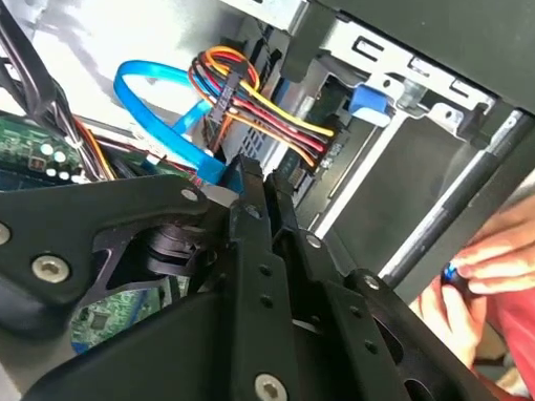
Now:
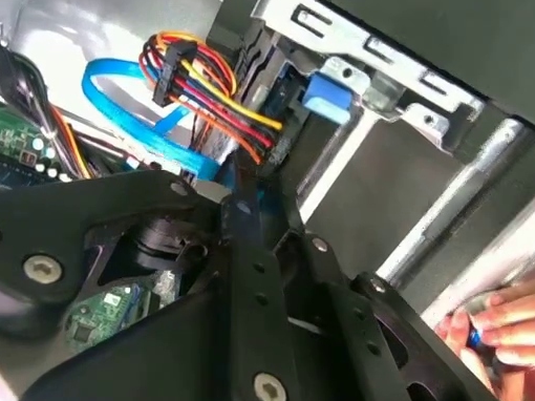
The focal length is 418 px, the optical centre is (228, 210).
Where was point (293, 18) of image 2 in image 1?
[353, 47]
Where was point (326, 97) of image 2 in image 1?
[369, 105]
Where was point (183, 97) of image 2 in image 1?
[233, 109]
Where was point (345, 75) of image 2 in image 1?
[385, 85]
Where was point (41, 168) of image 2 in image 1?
[52, 173]
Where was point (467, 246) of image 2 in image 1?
[479, 213]
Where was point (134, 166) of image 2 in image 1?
[154, 163]
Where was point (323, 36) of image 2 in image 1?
[377, 60]
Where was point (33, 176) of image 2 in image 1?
[43, 181]
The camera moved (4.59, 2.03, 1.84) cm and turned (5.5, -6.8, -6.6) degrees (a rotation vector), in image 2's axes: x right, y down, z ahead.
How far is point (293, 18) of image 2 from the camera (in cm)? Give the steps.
Match in image 1: (353, 47)
Lens distortion: small
Without the rotation = (353, 47) rotated by (-5.5, 6.8, 6.6) degrees = (421, 104)
Shift in x = 421 − 293 = 128 px
Pixels from centre = 421 − 228 = 193 px
Depth = (focal length × move right − pixels from centre × move ahead) / shift = (418 × 4.59 − 193 × 1.84) / 128 = (1918.62 − 355.12) / 128 = 1563.5 / 128 = 12.2 cm
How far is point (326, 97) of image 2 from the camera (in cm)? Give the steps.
Match in image 1: (369, 105)
Lens distortion: small
Without the rotation = (369, 105) rotated by (-5.5, 6.8, 6.6) degrees = (433, 163)
Shift in x = 433 − 326 = 107 px
Pixels from centre = 433 − 228 = 205 px
Depth = (focal length × move right − pixels from centre × move ahead) / shift = (418 × 4.59 − 205 × 1.84) / 107 = (1918.62 − 377.2) / 107 = 1541.42 / 107 = 14.4 cm
